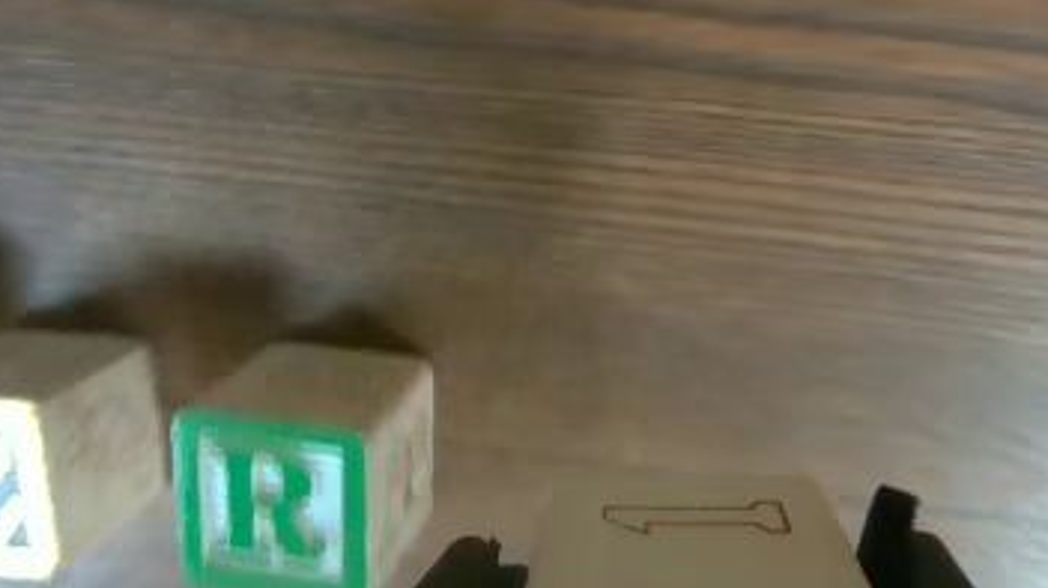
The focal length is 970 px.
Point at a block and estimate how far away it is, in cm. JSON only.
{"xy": [13, 437], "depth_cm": 14.8}
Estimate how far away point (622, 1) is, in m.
0.151
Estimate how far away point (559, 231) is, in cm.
16.1
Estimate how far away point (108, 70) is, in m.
0.164
